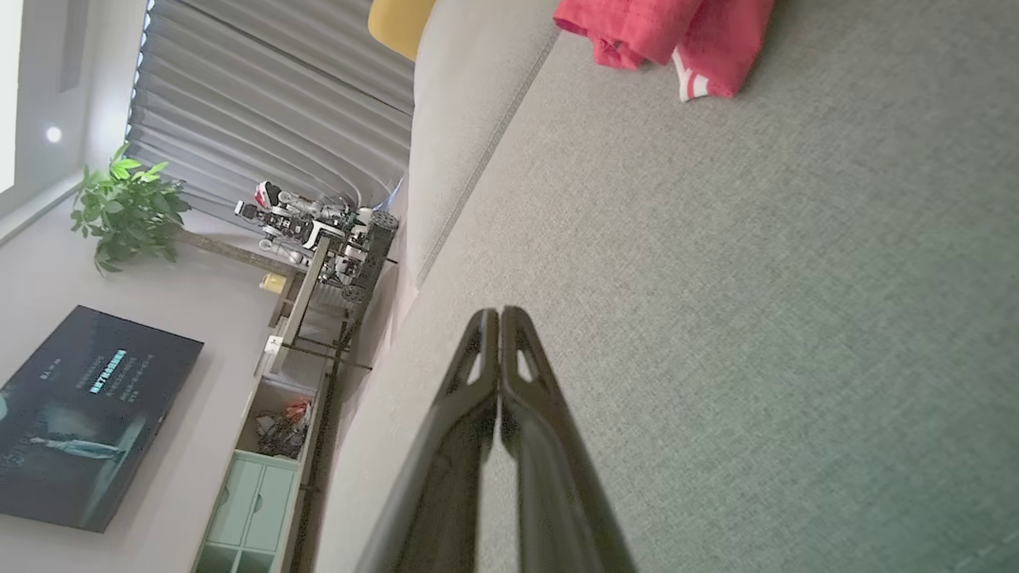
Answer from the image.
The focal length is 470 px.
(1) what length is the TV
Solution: 3.8 ft
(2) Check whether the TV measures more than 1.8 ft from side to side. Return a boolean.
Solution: True
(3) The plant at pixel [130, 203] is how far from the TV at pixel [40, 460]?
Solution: 5.8 ft
